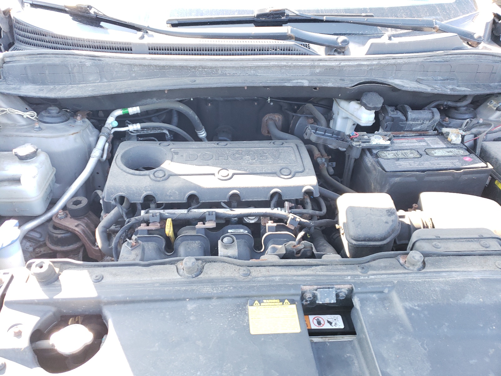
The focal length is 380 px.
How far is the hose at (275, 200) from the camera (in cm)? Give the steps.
Endpoints: (276, 192), (272, 209)
True span ~ 4.2 cm
Span in the image = sqrt((276 - 272)**2 + (209 - 192)**2) = 17 px
Depth = focal length * true span / span in the image = 380 * 4.2 / 17 = 93.9 cm
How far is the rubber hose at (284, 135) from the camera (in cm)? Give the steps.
Endpoints: (269, 118), (299, 140)
True span ~ 10.5 cm
Span in the image = sqrt((299 - 269)**2 + (140 - 118)**2) = 37 px
Depth = focal length * true span / span in the image = 380 * 10.5 / 37 = 107.8 cm
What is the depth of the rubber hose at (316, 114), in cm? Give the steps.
Endpoints: (307, 103), (326, 127)
True span ~ 8.5 cm
Span in the image = sqrt((326 - 307)**2 + (127 - 103)**2) = 31 px
Depth = focal length * true span / span in the image = 380 * 8.5 / 31 = 104.2 cm
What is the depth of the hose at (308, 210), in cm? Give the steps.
Endpoints: (290, 212), (321, 197)
True span ~ 8.0 cm
Span in the image = sqrt((321 - 290)**2 + (212 - 197)**2) = 34 px
Depth = focal length * true span / span in the image = 380 * 8.0 / 34 = 89.4 cm
